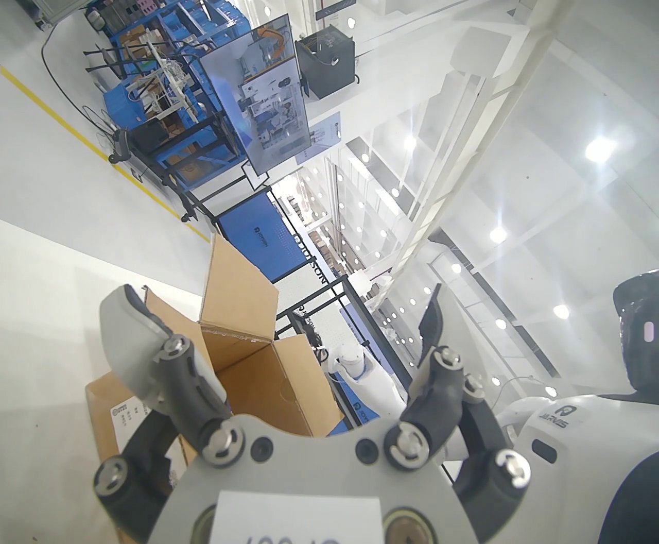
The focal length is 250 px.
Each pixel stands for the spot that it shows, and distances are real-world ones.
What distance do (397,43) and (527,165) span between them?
109.51 inches

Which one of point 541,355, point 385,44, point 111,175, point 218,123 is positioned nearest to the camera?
point 111,175

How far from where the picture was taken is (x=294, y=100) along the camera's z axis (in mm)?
2520

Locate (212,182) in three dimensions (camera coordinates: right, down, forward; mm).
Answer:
(-1400, -1285, 3320)

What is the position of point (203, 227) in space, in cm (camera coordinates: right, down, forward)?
(-154.1, -66.6, 336.5)

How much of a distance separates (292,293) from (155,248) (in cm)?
186.0

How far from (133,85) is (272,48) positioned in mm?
1568

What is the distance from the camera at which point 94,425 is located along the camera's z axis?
25.8 cm

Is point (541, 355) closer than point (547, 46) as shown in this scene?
No

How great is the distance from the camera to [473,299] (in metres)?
5.883

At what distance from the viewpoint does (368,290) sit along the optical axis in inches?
263.14

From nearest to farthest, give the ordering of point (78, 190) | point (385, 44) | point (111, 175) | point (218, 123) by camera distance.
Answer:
point (78, 190) → point (111, 175) → point (218, 123) → point (385, 44)

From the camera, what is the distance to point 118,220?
1.665m

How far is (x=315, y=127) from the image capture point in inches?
133.53

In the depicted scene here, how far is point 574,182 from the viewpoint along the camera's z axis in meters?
3.346

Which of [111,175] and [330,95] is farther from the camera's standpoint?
[330,95]

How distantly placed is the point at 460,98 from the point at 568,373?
547.7cm

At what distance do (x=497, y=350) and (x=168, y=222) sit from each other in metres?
6.869

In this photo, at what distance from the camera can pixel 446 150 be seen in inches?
169.44

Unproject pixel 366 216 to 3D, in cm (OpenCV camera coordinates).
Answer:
(139.4, -161.7, 661.1)

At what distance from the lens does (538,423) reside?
1.380ft

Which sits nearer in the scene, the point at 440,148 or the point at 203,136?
the point at 203,136

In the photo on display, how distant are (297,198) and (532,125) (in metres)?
4.558
